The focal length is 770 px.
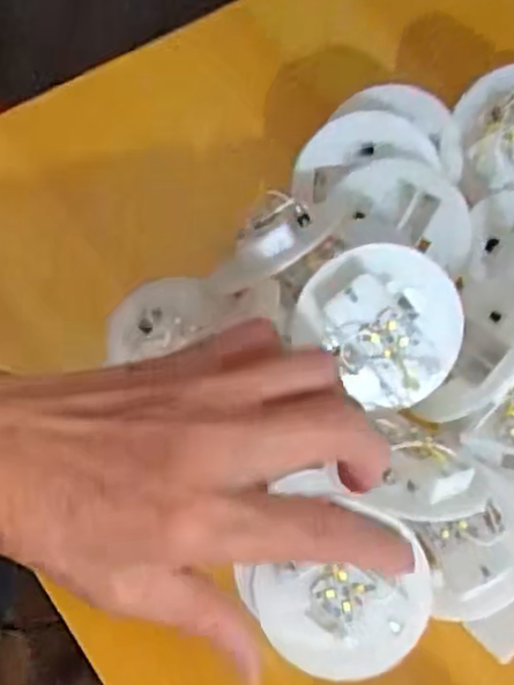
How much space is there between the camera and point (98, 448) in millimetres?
224

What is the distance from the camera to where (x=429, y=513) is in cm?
28.4

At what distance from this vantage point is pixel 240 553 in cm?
22.1

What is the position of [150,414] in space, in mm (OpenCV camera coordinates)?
(-32, 22, 229)

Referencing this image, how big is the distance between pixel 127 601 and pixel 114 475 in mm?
47

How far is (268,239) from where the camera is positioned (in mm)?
321

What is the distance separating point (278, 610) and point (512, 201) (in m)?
0.215

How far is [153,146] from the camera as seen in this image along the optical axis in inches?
16.51

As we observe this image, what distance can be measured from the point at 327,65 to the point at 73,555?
31.1 cm

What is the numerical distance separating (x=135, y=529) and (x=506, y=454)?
18.0 cm

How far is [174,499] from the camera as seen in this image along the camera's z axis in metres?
0.216

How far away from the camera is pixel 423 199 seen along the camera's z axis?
1.165 ft

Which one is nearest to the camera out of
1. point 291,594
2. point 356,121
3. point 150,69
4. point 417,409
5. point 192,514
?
point 192,514

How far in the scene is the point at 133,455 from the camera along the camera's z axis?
22.2 centimetres

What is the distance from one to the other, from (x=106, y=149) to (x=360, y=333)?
0.194m

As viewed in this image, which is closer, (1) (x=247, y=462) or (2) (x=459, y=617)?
(1) (x=247, y=462)

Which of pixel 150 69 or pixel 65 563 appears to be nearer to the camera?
pixel 65 563

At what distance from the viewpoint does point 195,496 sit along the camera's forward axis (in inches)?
8.50

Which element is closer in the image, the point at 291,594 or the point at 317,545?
the point at 317,545

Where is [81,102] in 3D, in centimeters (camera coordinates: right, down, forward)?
(-9.2, -12.5, 41.3)

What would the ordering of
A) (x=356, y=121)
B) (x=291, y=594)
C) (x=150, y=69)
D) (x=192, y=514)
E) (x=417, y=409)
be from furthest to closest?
(x=150, y=69), (x=356, y=121), (x=417, y=409), (x=291, y=594), (x=192, y=514)

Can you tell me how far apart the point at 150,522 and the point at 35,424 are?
0.047 metres

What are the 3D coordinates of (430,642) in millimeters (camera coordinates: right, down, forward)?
(68, 118, 298)
